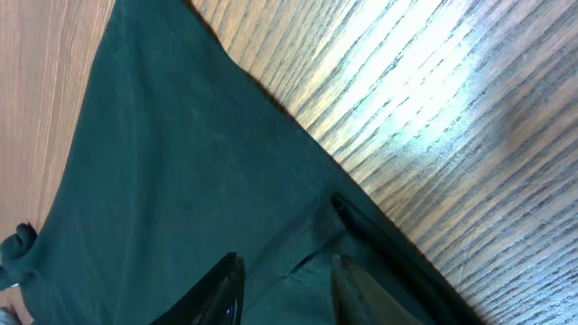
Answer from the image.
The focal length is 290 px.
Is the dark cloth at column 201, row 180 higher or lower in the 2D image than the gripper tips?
higher

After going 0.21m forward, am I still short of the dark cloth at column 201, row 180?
nope

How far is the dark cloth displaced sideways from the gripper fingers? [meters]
left: 0.055

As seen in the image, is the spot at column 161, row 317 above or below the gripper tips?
below

